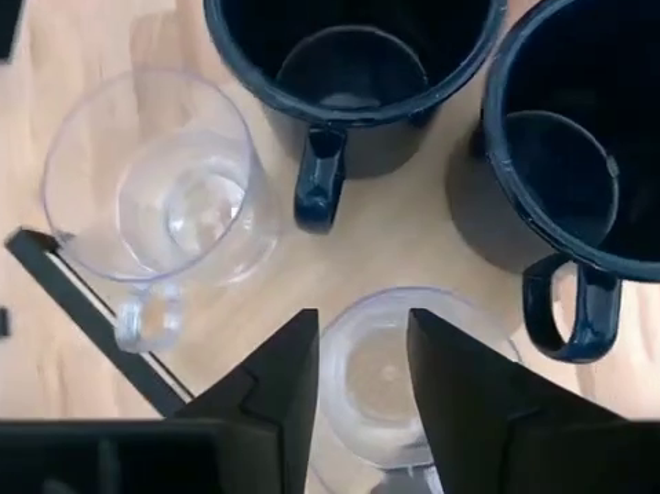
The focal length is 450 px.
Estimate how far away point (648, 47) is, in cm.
17.0
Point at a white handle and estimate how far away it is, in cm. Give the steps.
Location: (142, 337)
Edges: (149, 286), (149, 350)
Span in pixels = 350 - 286 = 64 px
Actual span ≈ 2.4 cm
Distance = focal length · actual span / span in pixels = 450 · 2.4 / 64 = 16.9 cm
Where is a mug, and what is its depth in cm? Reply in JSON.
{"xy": [350, 65], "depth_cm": 23.5}
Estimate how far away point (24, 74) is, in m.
0.400
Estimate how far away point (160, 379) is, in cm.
19.0
